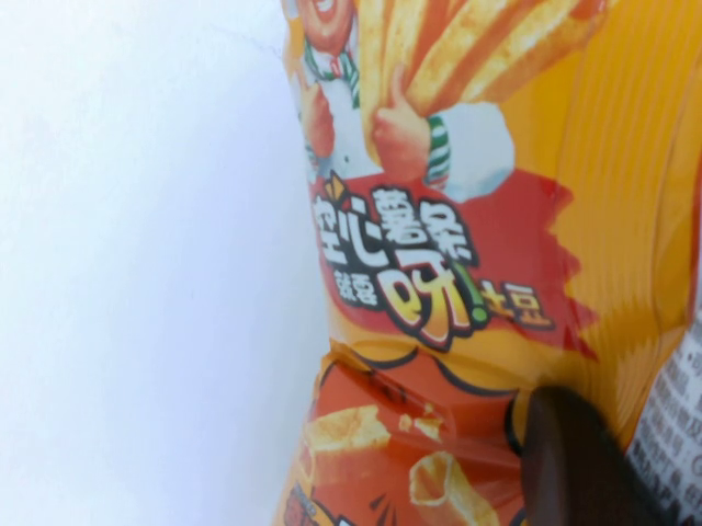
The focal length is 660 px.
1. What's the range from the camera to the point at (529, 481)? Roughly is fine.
About 4in.
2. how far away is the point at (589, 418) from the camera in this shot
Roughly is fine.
About 4in.
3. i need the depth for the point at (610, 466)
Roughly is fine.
About 3in.
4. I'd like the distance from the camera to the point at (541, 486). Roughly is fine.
About 4in.
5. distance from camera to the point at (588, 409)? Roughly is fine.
About 4in.
